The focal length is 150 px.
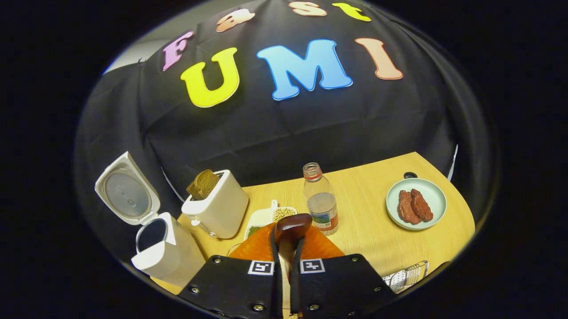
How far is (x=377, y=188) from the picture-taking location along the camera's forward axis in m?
0.373

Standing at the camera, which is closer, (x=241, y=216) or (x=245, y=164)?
(x=241, y=216)

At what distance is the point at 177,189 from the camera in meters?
0.723

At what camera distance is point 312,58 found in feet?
1.397

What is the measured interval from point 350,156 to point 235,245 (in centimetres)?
59.7

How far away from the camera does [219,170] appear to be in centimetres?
69.4

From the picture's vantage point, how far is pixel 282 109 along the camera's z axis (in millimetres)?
538

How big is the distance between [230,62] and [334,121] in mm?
543

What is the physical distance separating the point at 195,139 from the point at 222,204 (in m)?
0.463

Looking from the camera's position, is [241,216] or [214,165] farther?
[214,165]

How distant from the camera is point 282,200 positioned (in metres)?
0.483

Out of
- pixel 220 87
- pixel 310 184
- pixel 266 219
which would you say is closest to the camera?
pixel 310 184

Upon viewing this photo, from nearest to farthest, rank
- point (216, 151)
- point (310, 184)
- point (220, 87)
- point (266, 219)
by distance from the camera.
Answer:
point (310, 184)
point (266, 219)
point (220, 87)
point (216, 151)

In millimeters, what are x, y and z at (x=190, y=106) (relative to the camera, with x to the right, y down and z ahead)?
(-465, -309, 537)

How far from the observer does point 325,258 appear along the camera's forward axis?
2.65 inches

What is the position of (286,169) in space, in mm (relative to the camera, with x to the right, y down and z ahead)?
(6, 37, 662)

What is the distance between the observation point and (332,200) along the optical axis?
0.838 ft

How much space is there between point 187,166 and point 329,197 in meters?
0.785

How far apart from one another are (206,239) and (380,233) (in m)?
0.542

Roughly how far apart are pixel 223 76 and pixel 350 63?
0.549 meters

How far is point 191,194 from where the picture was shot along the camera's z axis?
1.153 ft

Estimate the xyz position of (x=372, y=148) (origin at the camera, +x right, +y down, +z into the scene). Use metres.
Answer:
(0.392, -0.070, 0.559)
